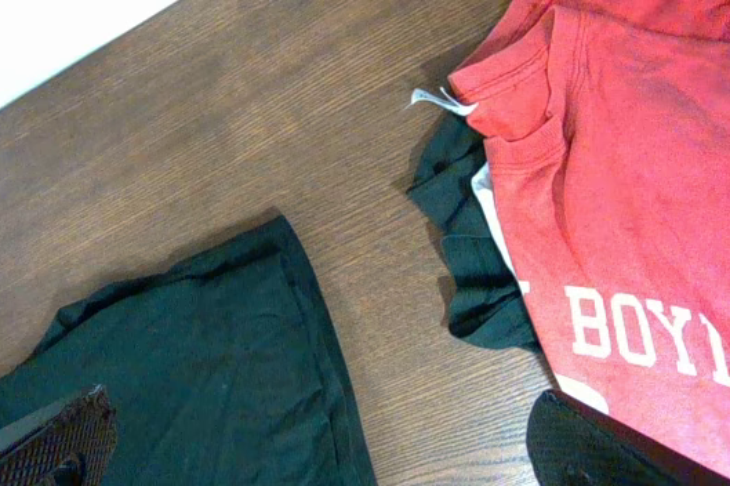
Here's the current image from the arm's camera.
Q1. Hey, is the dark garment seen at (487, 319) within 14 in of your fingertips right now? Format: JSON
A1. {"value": true}

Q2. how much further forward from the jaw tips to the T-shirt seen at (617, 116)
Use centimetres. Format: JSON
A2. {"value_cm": 20.7}

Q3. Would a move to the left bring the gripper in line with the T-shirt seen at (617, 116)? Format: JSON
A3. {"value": false}

